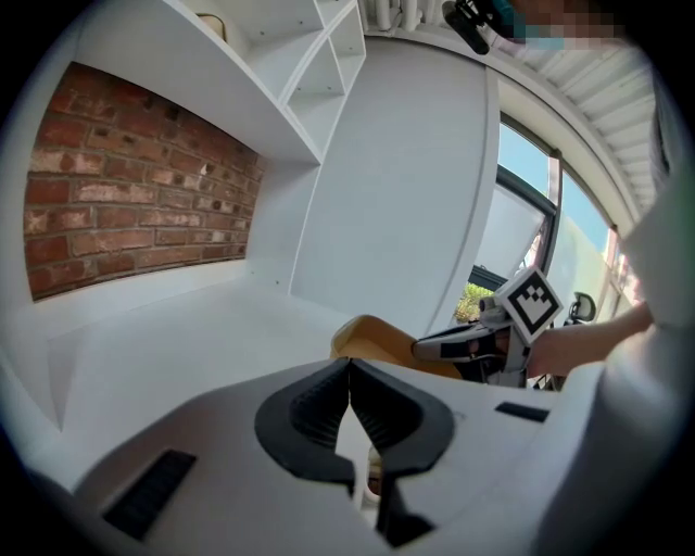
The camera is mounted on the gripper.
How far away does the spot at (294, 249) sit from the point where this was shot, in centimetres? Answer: 59.4 centimetres.
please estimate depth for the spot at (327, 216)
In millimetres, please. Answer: 884 millimetres.
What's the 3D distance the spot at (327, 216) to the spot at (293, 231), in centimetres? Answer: 35.7 centimetres.
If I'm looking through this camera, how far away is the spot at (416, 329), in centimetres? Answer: 90.0 centimetres.
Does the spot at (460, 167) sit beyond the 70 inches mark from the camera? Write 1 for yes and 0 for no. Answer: 0
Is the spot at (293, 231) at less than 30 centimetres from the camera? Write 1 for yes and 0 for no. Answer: 0
